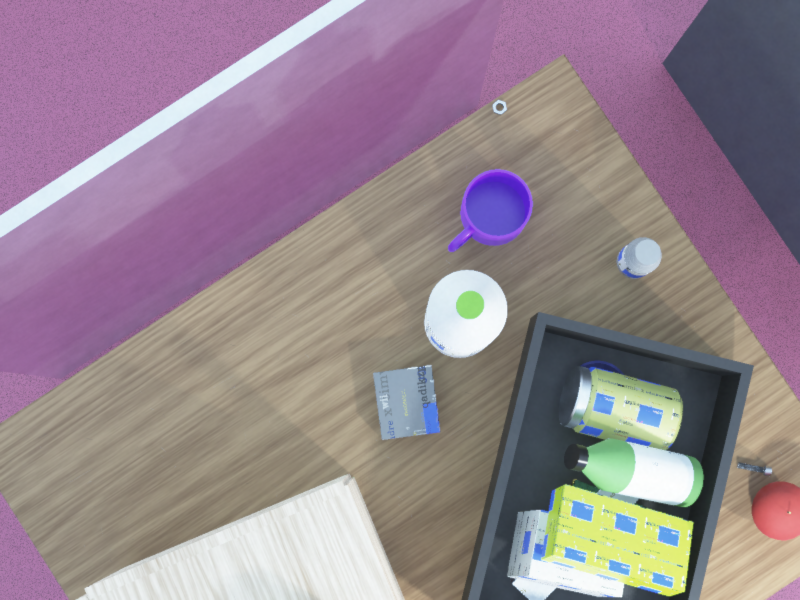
[INFO] the box @ (617, 540)–the jar @ (620, 408) distance: 0.15 meters
[INFO] the box @ (617, 540) width, estimated: 0.09 meters
[INFO] camera-to-jar distance: 1.90 meters
